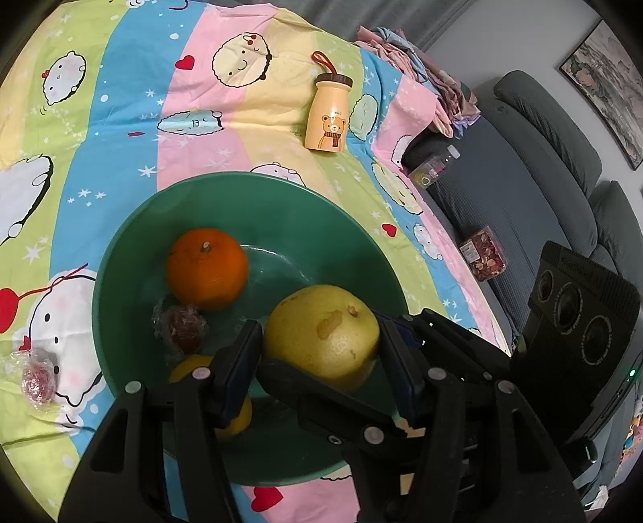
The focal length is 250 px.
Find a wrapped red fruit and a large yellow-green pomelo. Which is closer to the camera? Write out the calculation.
Wrapped red fruit: pixel (184, 325), depth ≈ 14.1 cm
Large yellow-green pomelo: pixel (322, 330), depth ≈ 9.5 cm
Comparison: 9.5 < 14.1
Closer to the camera: large yellow-green pomelo
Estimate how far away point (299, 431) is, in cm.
13.5
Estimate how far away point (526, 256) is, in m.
0.528
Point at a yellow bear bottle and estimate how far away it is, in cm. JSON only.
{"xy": [327, 120], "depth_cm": 34.5}
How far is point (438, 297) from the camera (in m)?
0.363
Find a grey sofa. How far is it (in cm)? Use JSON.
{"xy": [521, 180], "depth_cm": 55.1}
